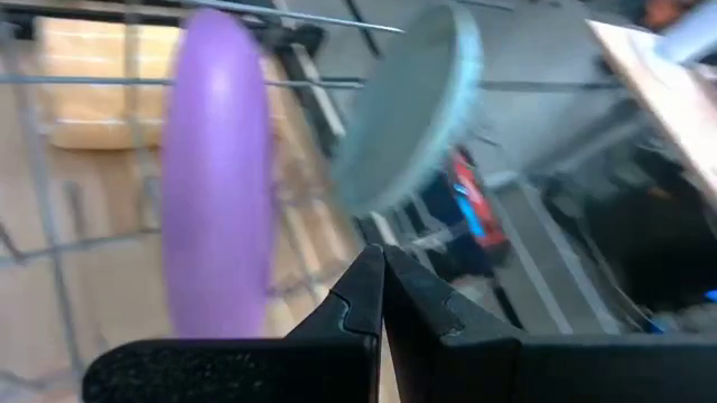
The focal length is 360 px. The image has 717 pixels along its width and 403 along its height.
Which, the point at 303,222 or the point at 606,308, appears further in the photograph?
the point at 606,308

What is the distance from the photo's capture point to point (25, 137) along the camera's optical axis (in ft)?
0.945

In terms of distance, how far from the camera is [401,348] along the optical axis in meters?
0.081

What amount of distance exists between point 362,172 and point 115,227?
0.204 m

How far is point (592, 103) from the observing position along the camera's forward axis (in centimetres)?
292.2

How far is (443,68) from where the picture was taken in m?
0.257

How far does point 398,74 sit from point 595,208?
1927 millimetres

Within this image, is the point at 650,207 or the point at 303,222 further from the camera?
the point at 650,207

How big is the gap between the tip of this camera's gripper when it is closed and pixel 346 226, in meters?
0.276

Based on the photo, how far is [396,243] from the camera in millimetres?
389

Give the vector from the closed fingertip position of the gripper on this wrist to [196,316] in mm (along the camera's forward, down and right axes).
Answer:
(25, 26, -70)

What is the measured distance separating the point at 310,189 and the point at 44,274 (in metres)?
0.227

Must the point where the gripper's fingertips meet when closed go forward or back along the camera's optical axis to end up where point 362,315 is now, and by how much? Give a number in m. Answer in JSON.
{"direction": "back", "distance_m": 0.044}

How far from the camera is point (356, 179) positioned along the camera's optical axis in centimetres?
32.1

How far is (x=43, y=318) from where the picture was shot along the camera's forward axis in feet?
0.799

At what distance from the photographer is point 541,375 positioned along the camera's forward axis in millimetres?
36

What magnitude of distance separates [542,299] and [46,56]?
6.154ft

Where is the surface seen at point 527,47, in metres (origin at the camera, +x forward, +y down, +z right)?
(2.863, -1.181, 1.348)

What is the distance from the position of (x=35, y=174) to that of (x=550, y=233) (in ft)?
6.868

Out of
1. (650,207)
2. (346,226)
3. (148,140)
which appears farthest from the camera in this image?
(650,207)

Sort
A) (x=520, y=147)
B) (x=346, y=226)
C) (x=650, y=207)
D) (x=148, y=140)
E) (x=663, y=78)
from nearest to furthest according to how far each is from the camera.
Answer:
(x=148, y=140) < (x=346, y=226) < (x=663, y=78) < (x=650, y=207) < (x=520, y=147)

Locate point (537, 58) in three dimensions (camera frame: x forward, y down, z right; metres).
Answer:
(2.858, -1.090, 1.425)

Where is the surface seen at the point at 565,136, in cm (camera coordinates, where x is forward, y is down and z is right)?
(247.7, -41.7, 142.5)

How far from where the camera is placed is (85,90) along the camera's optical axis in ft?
0.945

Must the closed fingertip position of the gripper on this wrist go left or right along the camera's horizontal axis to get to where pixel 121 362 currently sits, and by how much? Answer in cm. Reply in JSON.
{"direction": "left", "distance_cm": 3.3}

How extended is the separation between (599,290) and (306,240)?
2067 millimetres
